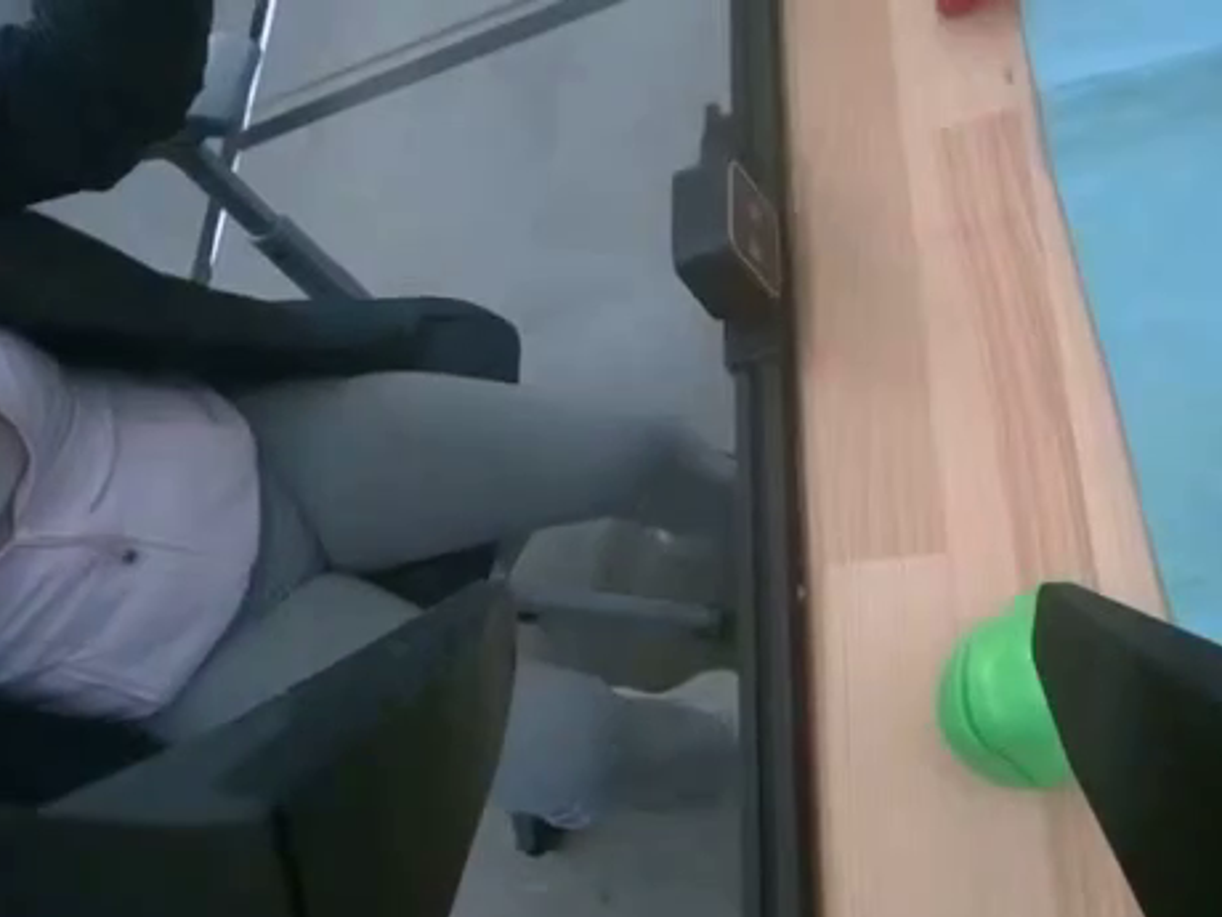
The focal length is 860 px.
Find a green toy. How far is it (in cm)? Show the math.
Location: (1002, 697)
Edge pixels: (982, 620), (1011, 785)
Apparent size = √((1011 - 982)² + (785 - 620)²) = 168 px
Physical size ≈ 4.6 cm
Distance = focal length · physical size / apparent size = 860 · 4.6 / 168 = 23.5 cm
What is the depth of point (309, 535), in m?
0.708
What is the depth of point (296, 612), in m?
0.675
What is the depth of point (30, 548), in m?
0.537
